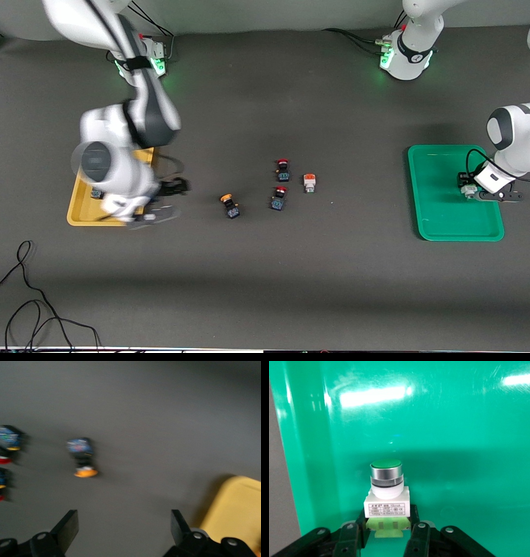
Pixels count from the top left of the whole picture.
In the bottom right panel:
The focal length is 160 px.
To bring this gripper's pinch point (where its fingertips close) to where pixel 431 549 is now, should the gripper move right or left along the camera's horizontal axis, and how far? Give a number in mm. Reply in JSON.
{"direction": "right", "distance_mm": 31}

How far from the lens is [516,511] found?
155 millimetres

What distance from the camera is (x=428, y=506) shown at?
15.6 centimetres

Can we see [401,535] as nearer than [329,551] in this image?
No

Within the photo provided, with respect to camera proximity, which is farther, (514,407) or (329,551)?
(514,407)

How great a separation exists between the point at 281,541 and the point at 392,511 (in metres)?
0.14

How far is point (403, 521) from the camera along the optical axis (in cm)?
12.9

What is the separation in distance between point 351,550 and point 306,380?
126 millimetres

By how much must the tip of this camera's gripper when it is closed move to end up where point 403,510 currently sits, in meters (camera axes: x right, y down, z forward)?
(0.012, -0.022, -0.037)

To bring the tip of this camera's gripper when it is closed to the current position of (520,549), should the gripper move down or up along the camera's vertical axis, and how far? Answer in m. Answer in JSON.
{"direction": "down", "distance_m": 0.030}

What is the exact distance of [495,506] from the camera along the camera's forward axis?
0.15 m

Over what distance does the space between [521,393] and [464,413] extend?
50mm

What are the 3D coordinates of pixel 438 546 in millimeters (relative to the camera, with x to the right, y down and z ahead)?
(26, 58, 105)

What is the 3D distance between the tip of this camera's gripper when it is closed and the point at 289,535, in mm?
109

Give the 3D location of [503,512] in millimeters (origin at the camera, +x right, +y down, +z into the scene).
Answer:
(102, 51, 155)

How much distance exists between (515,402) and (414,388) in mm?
88

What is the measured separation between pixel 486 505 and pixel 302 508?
0.546 feet

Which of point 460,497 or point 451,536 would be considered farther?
point 460,497

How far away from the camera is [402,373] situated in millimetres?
132

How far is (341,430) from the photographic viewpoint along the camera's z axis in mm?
143

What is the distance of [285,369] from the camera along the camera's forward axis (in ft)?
0.36

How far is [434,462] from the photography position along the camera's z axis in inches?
5.80

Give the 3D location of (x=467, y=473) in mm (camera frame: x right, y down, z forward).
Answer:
(63, 12, 149)

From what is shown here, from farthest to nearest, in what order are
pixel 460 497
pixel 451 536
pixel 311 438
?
pixel 460 497 → pixel 311 438 → pixel 451 536

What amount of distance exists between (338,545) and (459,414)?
134 millimetres

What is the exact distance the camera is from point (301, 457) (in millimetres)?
121

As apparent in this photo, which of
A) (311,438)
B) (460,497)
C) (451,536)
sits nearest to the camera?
(451,536)
